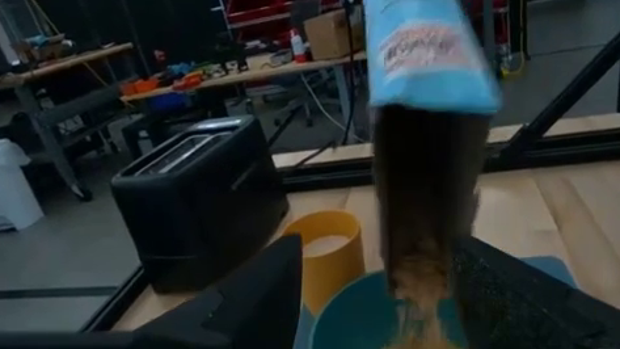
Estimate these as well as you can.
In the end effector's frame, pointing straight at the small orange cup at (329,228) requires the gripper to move down.
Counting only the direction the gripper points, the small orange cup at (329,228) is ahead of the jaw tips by 0.300m.
